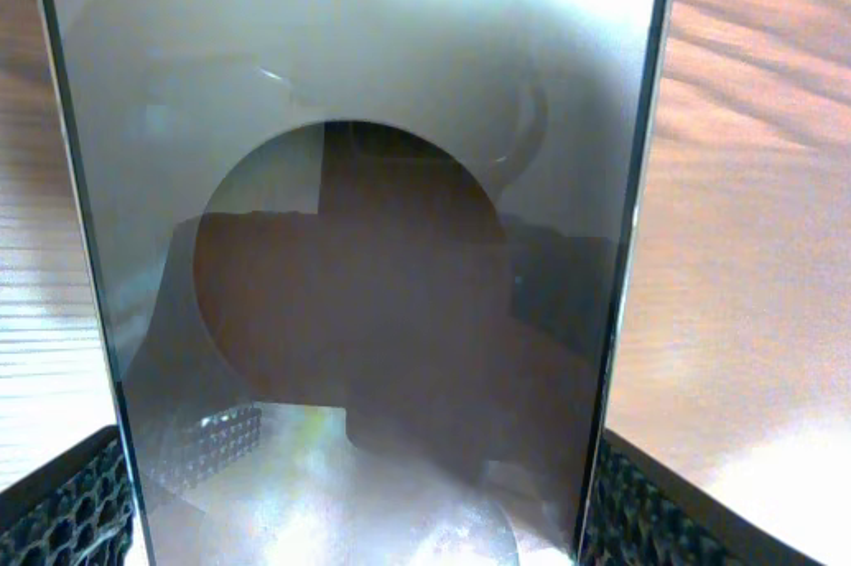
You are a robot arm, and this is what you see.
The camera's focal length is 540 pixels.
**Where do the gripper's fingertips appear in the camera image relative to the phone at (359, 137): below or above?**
below

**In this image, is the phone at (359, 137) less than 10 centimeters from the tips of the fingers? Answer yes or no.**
yes

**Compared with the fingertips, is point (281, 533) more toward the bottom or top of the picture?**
bottom

